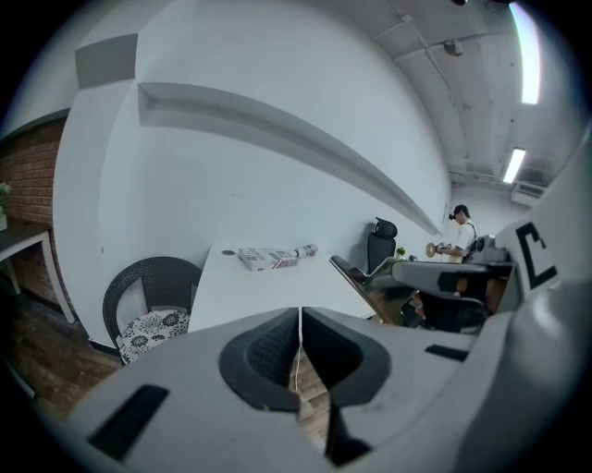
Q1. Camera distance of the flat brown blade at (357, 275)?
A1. 19.3 cm.

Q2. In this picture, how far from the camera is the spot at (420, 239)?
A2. 216.1 cm.

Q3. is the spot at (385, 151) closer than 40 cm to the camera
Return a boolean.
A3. False

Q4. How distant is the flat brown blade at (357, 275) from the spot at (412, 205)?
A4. 200.5 cm.

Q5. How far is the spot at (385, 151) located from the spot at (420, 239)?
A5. 220.0 cm.

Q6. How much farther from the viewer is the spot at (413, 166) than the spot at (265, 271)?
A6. 60.8 cm.

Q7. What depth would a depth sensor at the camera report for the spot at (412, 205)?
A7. 152.2 cm.

